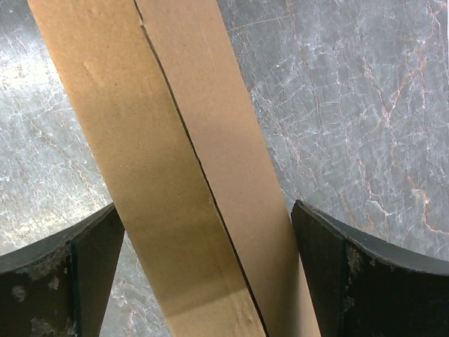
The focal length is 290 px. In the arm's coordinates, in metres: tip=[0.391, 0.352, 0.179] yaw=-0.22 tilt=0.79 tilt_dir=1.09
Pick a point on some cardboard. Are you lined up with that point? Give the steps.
Cardboard: at (146, 63)
Spot straight below the gripper: (207, 208)
Offset right in the picture ~ -0.031 m
Offset up in the picture ~ 0.059 m
Picture right, in the arm's axes = (cos(yaw), sin(yaw)) = (cos(-0.22), sin(-0.22)) = (0.976, -0.218)
Picture up, in the arm's axes = (-sin(yaw), cos(yaw)) = (0.218, 0.976)
Move = offset right * picture right + offset up * picture up = -0.031 * (0.976, -0.218) + 0.059 * (0.218, 0.976) = (-0.017, 0.064) m
Goal = tip + move = (0.391, 0.352) + (-0.017, 0.064) = (0.374, 0.416) m
Distance to move = sqrt((-0.017)**2 + 0.064**2) = 0.066 m
Lined up (within 0.02 m)? 0.066 >= 0.02, so no
